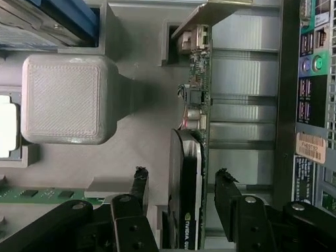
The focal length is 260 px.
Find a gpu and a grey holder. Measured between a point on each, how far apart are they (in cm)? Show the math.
Gpu: pixel (196, 102), depth ≈ 15.3 cm
Grey holder: pixel (65, 99), depth ≈ 8.0 cm
Difference in the image plane ≈ 4.8 cm
Depth difference = 15.3 − 8.0 = 7.3 cm
Straight-line distance = √(difference in the image plane² + depth difference²) = √(4.8² + 7.3²) = 8.7 cm
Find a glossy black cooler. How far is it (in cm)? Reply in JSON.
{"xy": [184, 200], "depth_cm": 14.8}
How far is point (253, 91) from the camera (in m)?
0.230
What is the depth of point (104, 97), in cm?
8.2
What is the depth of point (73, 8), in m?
0.139
